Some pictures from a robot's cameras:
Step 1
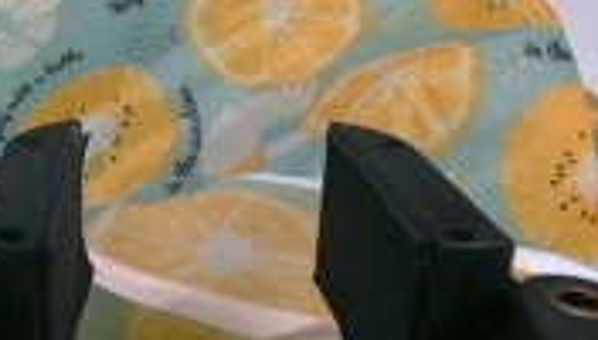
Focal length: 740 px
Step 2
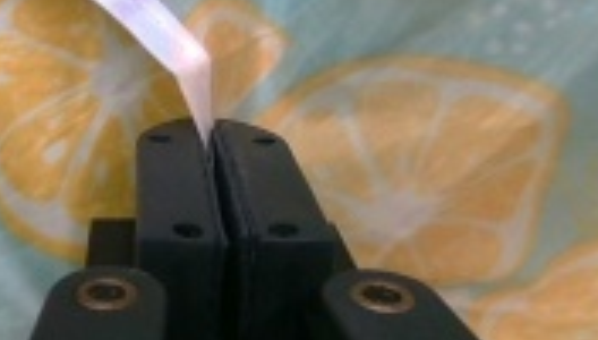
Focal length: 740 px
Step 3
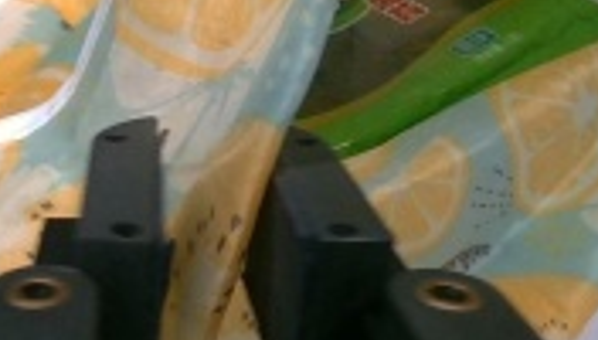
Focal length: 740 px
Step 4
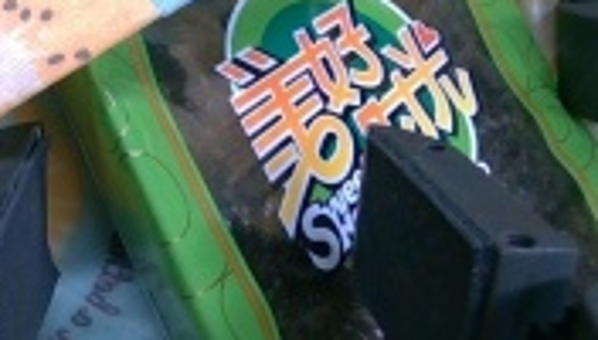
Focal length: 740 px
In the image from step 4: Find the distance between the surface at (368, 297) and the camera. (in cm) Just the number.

9.9

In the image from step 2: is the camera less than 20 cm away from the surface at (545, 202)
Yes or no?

Yes.

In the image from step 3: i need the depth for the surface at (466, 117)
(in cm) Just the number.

20.3

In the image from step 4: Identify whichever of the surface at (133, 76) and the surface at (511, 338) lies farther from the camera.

surface at (133, 76)

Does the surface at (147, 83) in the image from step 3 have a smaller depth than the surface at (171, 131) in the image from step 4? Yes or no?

No.

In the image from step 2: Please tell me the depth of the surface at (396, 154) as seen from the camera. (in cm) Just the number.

12.5

